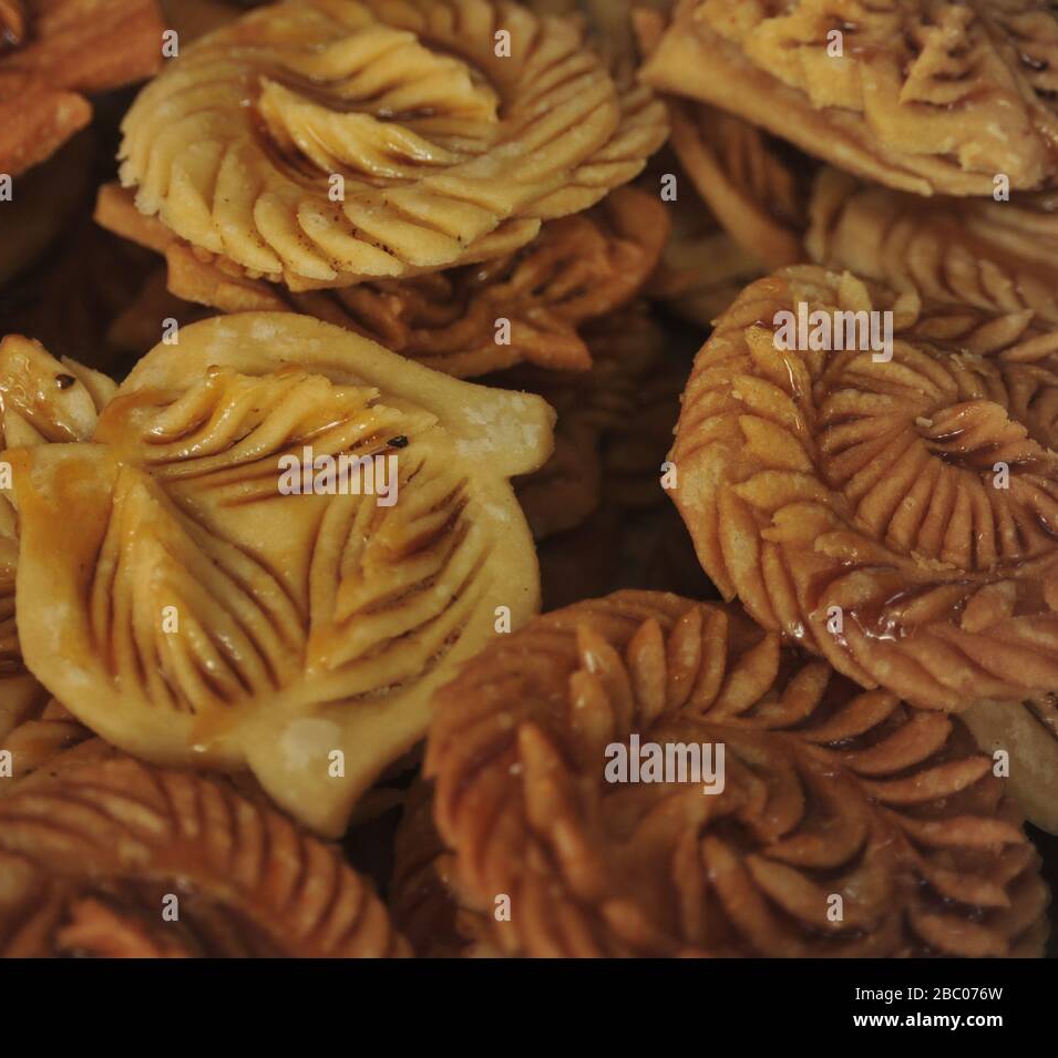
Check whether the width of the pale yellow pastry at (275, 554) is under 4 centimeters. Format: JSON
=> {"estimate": false}
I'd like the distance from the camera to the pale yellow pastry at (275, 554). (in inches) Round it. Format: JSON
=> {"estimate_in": 11}
